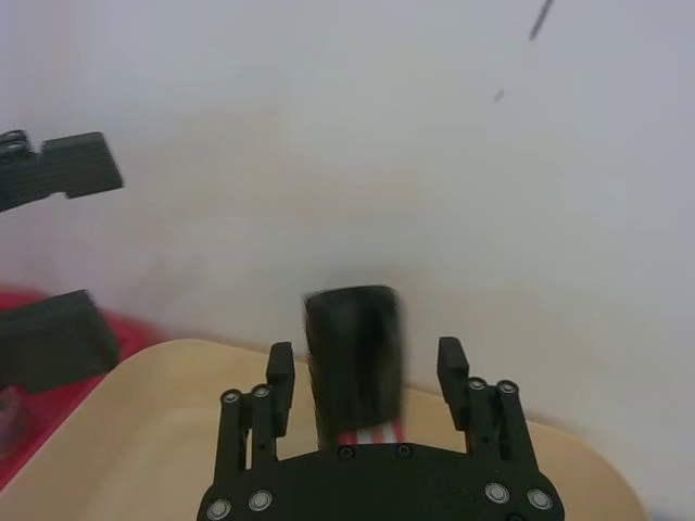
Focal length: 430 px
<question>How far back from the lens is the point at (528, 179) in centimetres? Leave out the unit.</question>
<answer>18.7</answer>
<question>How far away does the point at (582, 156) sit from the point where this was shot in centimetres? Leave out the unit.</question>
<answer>17.3</answer>
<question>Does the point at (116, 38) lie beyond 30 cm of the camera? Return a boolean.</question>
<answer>False</answer>
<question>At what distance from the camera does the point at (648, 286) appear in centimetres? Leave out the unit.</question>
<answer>20.1</answer>
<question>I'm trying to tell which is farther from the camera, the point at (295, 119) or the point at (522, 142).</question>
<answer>point at (295, 119)</answer>
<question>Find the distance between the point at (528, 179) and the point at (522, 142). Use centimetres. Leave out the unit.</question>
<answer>1.8</answer>
